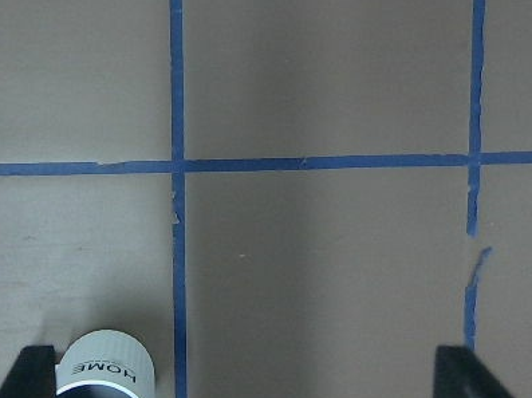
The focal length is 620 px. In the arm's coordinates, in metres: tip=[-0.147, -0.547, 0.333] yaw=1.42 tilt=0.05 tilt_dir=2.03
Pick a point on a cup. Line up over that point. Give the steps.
Cup: pixel (103, 374)
Spot straight below the gripper: (191, 179)
Offset right in the picture ≈ -0.065 m
Offset up in the picture ≈ -0.125 m
Picture right, in the arm's axes = (cos(yaw), sin(yaw)) = (cos(1.42), sin(1.42)) = (0.150, 0.989)
Picture up, in the arm's axes = (-sin(yaw), cos(yaw)) = (-0.989, 0.150)
Move = offset right × picture right + offset up × picture up = -0.065 × (0.150, 0.989) + (-0.125) × (-0.989, 0.150) = (0.114, -0.083) m
Target = tip + move = (-0.147, -0.547) + (0.114, -0.083) = (-0.033, -0.630) m
Distance to move = √(0.114² + (-0.083)²) = 0.141 m
Lined up to begin with (within 0.02 m)? 0.141 ≥ 0.02, so no
